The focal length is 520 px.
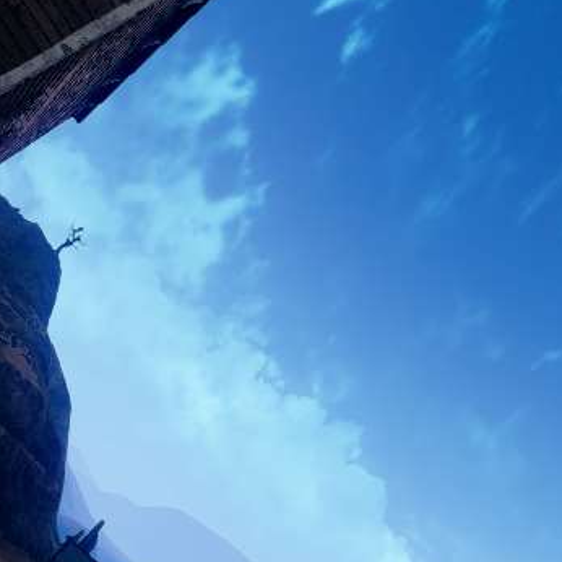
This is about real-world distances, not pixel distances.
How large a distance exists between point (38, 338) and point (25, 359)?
19.3 feet

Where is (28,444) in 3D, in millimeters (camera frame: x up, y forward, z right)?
(-9278, 26980, -14299)

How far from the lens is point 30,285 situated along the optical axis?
151 feet

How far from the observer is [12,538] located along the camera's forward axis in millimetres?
22994

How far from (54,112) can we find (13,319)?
28168 mm

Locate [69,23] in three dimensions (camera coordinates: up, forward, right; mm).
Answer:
(3639, 8085, -3140)

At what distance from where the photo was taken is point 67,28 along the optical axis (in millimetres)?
8070

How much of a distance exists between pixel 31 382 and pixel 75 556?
11.7 m

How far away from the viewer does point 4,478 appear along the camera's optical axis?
22368 mm

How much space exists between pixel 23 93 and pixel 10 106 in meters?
0.45

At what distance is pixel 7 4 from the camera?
297 inches

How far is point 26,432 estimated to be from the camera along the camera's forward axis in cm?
2706

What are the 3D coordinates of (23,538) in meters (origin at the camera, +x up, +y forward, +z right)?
(-13.57, 24.29, -13.57)

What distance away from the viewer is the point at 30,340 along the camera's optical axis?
122 feet

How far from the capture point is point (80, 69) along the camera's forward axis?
10.0 meters

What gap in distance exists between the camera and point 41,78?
27.9ft

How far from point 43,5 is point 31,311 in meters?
40.4
